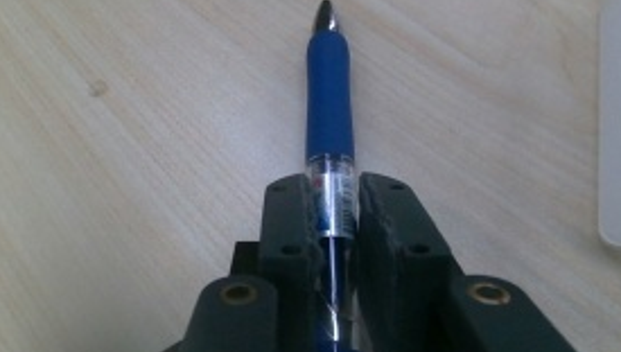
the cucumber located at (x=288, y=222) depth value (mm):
No cucumber in this image.
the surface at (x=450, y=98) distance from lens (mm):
134
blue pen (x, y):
(x=328, y=129)
